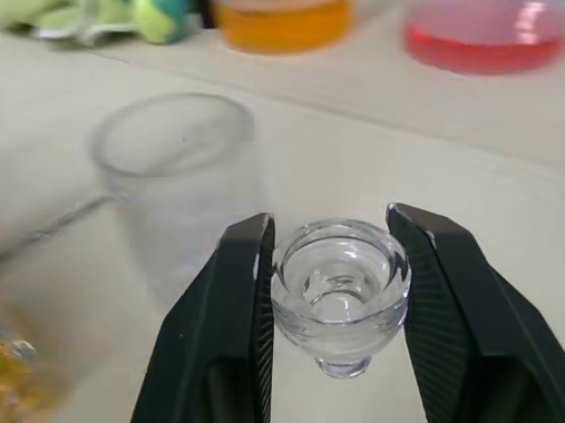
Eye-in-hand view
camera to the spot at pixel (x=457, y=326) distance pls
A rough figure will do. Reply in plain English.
It's 6 cm away.

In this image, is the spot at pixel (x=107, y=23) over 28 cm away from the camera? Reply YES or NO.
YES

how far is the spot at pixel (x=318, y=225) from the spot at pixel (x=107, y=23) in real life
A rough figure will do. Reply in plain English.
That's roughly 53 cm.

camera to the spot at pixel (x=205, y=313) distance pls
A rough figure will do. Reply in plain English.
It's about 6 cm away.

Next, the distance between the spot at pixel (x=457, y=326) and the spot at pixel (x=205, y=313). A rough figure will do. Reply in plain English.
Best guess: 4 cm.

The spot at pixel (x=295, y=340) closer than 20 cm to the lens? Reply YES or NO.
YES

